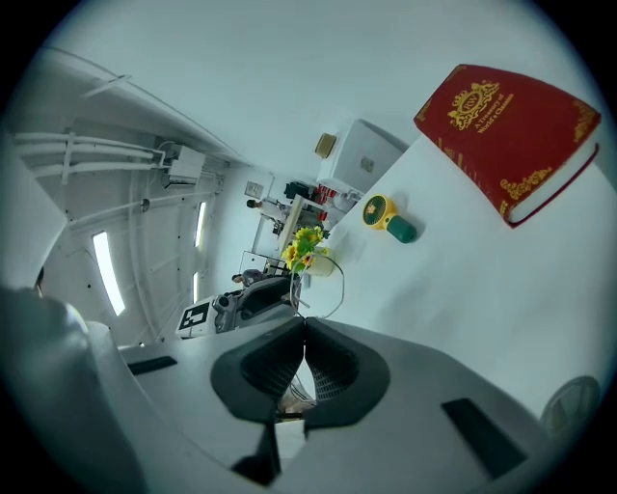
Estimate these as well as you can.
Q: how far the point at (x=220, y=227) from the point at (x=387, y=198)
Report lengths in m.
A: 5.4 m.
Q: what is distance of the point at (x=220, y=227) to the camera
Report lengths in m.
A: 4.6 m.
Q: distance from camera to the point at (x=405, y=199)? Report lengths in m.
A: 0.3 m.
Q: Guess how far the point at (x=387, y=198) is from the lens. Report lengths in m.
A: 0.3 m.
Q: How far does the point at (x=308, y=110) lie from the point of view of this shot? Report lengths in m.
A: 0.6 m.
